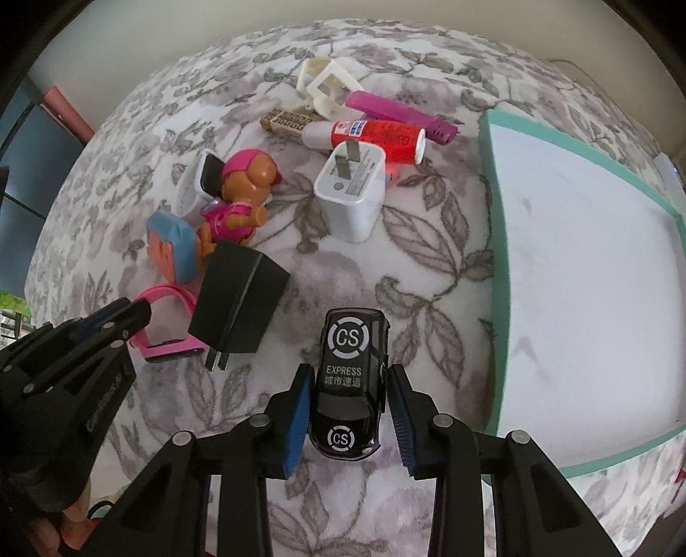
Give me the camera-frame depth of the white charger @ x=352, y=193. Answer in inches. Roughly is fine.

5 inches.

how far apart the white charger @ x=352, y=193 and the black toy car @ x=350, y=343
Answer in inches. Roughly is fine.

3 inches.

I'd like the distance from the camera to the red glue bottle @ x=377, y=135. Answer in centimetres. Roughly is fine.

12 centimetres.

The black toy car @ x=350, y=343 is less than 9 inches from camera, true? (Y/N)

Y.

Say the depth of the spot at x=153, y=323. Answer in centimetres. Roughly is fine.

16 centimetres.

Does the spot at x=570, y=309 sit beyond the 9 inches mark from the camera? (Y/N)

N.

